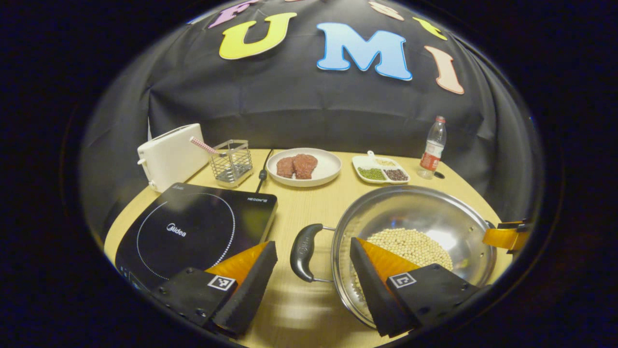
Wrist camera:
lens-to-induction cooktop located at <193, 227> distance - 6.9in
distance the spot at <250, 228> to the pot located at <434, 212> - 12.2in
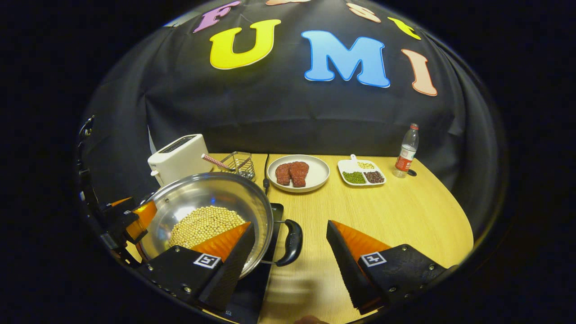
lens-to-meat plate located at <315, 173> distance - 19.4in
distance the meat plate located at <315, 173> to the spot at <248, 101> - 16.6in
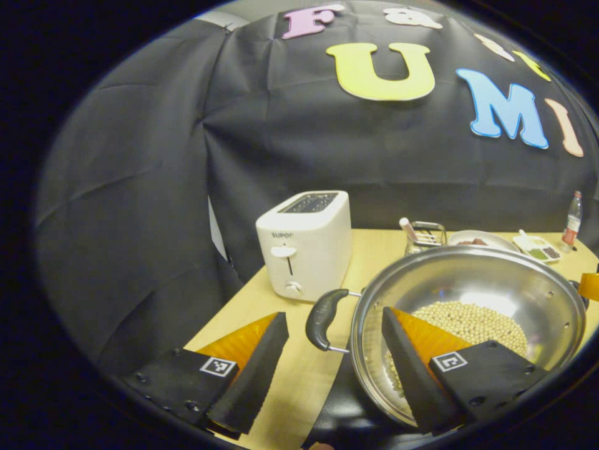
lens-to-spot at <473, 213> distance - 17.8in
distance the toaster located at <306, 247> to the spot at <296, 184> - 15.3in
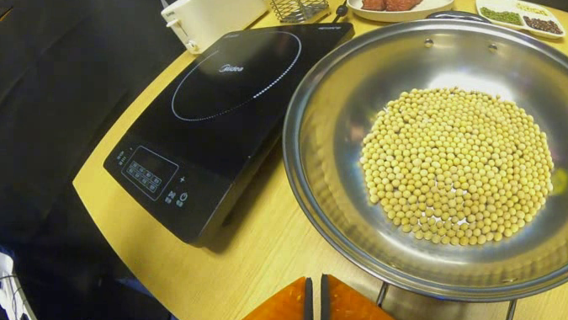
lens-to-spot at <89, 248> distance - 29.8in
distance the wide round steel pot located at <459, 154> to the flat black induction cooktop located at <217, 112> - 10.1in
